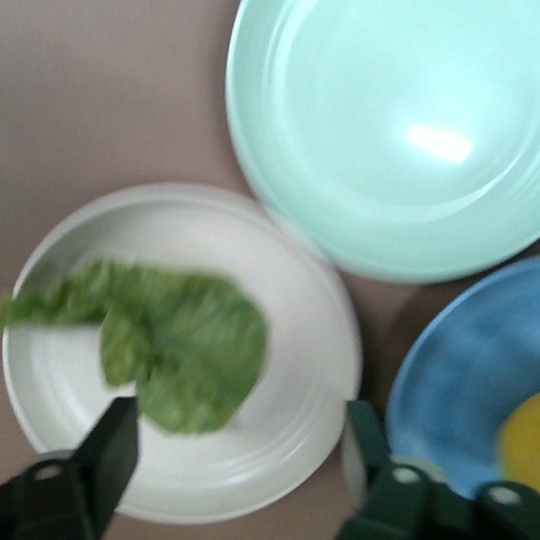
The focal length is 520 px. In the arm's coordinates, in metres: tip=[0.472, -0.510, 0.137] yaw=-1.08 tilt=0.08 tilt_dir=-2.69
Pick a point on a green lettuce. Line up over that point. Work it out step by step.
Green lettuce: pixel (178, 344)
Where the gripper would land: (256, 314)
Gap right in the image ≈ -0.044 m
Gap up in the image ≈ -0.015 m
Image right, in the arm's axes = (cos(yaw), sin(yaw)) = (cos(-1.08), sin(-1.08)) = (0.471, -0.882)
Image up, in the arm's axes = (-sin(yaw), cos(yaw)) = (0.882, 0.471)
Move = gap right × image right + gap up × image up = -0.044 × (0.471, -0.882) + (-0.015) × (0.882, 0.471) = (-0.034, 0.032) m
Target = tip + move = (0.472, -0.510) + (-0.034, 0.032) = (0.438, -0.478) m
Length of the move = √((-0.034)² + 0.032²) = 0.047 m
Lined up before the move (within 0.02 m)? 0.047 ≥ 0.02, so no
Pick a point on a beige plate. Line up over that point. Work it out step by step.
Beige plate: pixel (296, 451)
Where the gripper would land: (256, 314)
Gap right in the image ≈ 0.021 m
Gap up in the image ≈ -0.083 m
Image right, in the arm's axes = (cos(yaw), sin(yaw)) = (cos(-1.08), sin(-1.08)) = (0.471, -0.882)
Image up, in the arm's axes = (-sin(yaw), cos(yaw)) = (0.882, 0.471)
Move = gap right × image right + gap up × image up = 0.021 × (0.471, -0.882) + (-0.083) × (0.882, 0.471) = (-0.063, -0.058) m
Target = tip + move = (0.472, -0.510) + (-0.063, -0.058) = (0.409, -0.568) m
Length of the move = √((-0.063)² + (-0.058)²) = 0.086 m
Lined up before the move (within 0.02 m)? 0.086 ≥ 0.02, so no
